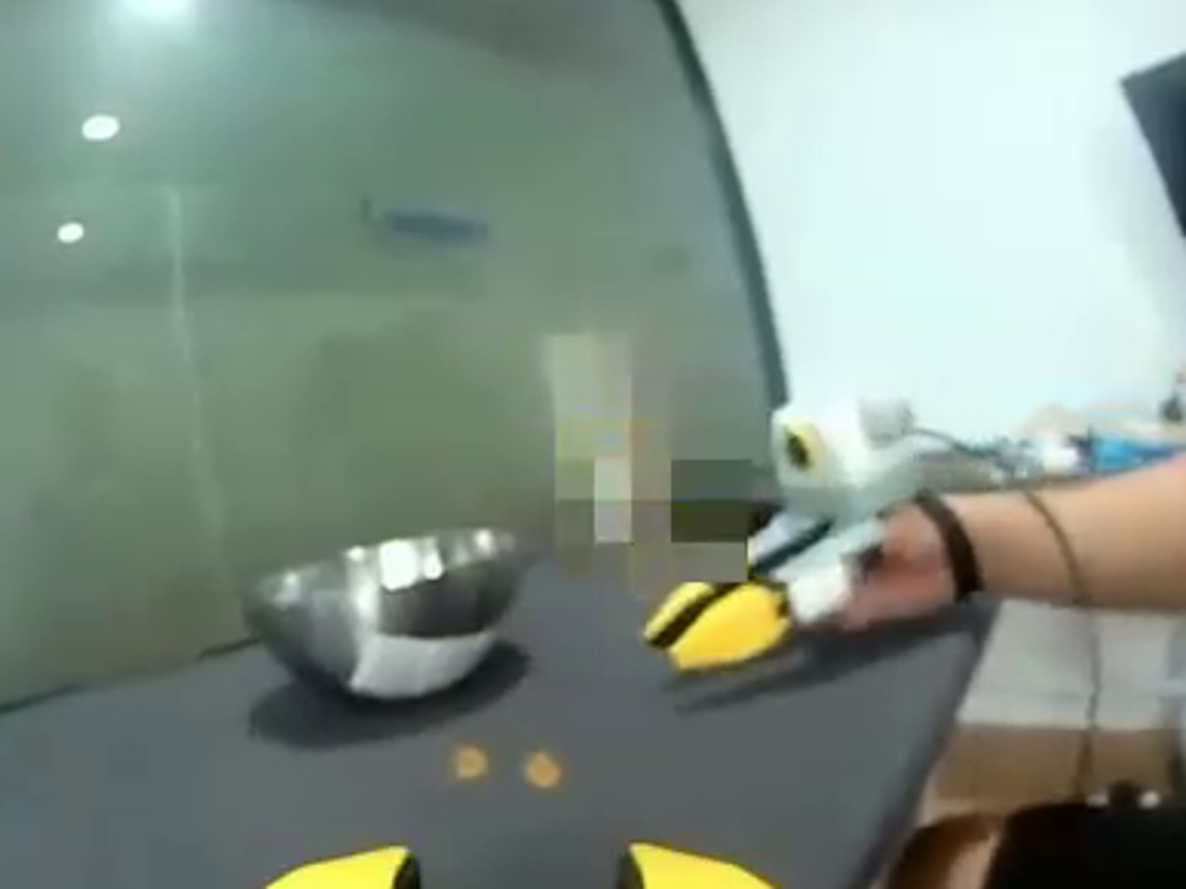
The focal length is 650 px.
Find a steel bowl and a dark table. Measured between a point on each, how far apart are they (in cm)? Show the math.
Steel bowl: pixel (393, 611), depth ~ 36.0 cm
Dark table: pixel (133, 841), depth ~ 26.0 cm
Offset across the image ~ 16.7 cm
Depth offset = 36.0 - 26.0 = 10.0 cm
Total distance = sqrt(offset across the image**2 + depth offset**2) = sqrt(16.7**2 + 10.0**2) = 19.5 cm
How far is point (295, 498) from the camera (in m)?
0.80
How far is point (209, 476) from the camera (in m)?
0.73
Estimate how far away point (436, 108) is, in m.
0.91
